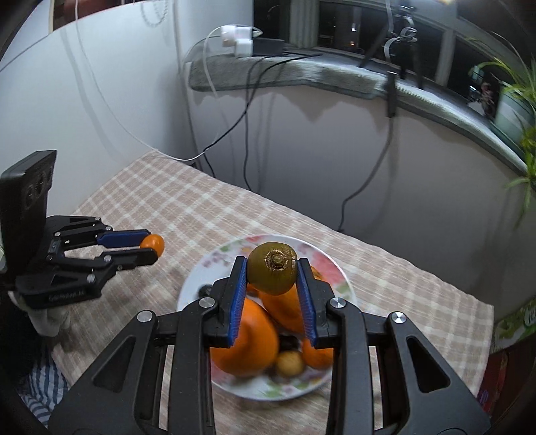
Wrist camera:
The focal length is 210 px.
Operator: In the real world, how wide is the green-brown kiwi?
Options: 130 millimetres | 27 millimetres | 60 millimetres
Robot: 27 millimetres
Operator: Which of the plate and the green-brown kiwi is at the front, depth-wise?
Options: the plate | the green-brown kiwi
Robot: the green-brown kiwi
